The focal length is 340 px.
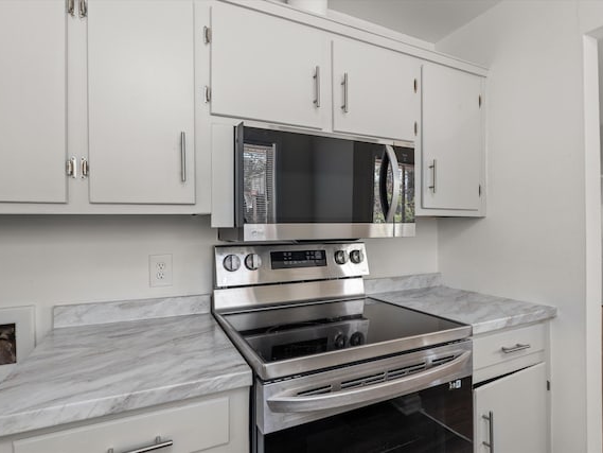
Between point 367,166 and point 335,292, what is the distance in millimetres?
638

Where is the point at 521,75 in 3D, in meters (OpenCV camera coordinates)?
(1.11, -0.76, 1.74)

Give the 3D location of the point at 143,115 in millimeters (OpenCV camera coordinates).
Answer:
(-534, -375, 1119)

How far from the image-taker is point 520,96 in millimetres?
1741

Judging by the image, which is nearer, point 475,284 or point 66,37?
point 66,37

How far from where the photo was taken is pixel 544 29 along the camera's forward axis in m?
1.64

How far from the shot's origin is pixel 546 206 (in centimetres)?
164

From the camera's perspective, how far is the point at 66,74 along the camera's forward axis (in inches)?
40.3

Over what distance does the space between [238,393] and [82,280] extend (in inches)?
32.1

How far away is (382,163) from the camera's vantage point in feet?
4.52

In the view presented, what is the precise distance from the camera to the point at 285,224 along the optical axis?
47.4 inches

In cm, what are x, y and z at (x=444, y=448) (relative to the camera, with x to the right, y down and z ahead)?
(50, 78, 120)

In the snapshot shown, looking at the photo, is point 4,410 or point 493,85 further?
point 493,85

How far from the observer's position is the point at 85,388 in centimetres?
79

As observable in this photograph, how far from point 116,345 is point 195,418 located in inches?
16.1

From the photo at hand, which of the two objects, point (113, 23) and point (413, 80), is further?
point (413, 80)

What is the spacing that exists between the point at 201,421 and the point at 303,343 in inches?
14.7

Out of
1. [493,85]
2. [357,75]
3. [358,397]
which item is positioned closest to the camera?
[358,397]

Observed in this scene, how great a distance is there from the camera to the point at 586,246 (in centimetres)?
149

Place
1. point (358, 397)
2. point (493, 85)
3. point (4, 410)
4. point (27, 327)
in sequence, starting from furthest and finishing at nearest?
point (493, 85)
point (27, 327)
point (358, 397)
point (4, 410)

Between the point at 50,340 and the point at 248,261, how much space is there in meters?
0.75

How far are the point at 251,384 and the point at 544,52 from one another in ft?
6.39

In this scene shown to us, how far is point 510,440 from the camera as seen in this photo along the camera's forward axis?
1.45m
